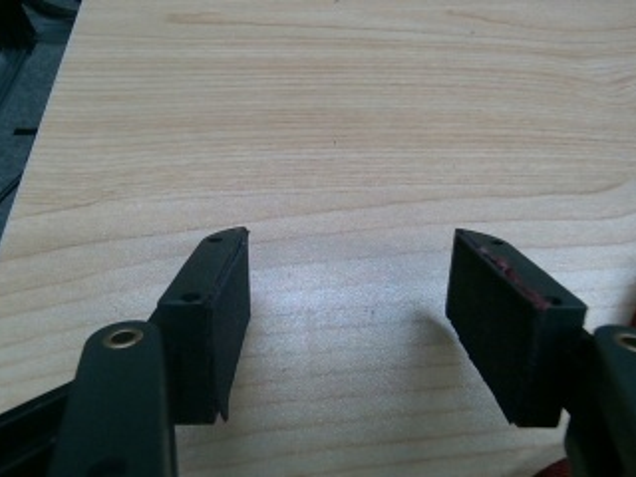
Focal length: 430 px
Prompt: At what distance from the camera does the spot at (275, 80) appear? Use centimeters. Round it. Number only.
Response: 16

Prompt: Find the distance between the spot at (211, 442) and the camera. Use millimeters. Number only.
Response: 96

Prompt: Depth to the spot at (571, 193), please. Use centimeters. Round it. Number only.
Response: 14

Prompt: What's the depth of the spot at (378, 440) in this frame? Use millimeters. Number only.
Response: 98

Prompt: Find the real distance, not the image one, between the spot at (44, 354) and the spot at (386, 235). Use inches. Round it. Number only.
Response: 4

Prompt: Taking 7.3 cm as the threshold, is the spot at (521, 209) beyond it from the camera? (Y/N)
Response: Y

